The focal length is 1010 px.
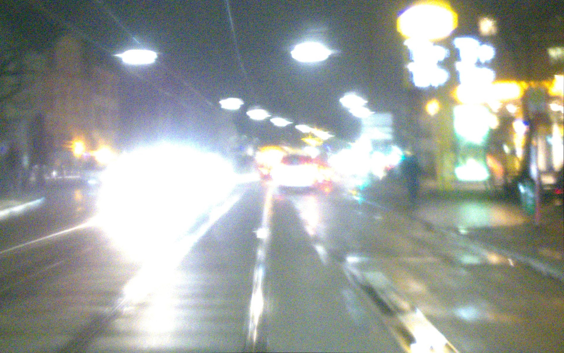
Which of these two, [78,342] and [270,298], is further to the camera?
[270,298]

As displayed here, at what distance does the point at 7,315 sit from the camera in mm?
9880

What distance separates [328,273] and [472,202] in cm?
2213

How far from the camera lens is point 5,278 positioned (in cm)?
1371

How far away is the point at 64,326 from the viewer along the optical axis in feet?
31.5

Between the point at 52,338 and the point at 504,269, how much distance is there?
8.12m

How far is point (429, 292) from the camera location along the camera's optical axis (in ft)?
39.5

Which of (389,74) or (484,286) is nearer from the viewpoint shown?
(484,286)

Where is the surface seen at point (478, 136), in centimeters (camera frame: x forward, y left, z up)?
(3764, -742, 134)

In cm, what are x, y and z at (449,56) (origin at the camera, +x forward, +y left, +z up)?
(4393, -741, 505)

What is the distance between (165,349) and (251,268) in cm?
634

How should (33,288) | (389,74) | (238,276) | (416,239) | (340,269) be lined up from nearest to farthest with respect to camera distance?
(33,288), (238,276), (340,269), (416,239), (389,74)

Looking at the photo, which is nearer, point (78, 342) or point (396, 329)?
point (78, 342)

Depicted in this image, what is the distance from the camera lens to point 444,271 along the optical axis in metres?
14.6

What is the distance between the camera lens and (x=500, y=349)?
852 centimetres

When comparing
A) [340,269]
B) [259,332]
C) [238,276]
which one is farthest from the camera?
[340,269]

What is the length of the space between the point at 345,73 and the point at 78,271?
156ft

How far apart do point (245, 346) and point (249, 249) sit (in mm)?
9561

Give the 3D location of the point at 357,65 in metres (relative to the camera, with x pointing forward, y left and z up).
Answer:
(60.68, -4.64, 6.42)

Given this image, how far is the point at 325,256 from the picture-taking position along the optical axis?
17.0 metres

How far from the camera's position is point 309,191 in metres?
49.9

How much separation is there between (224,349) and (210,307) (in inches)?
91.7

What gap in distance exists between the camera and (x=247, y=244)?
763 inches
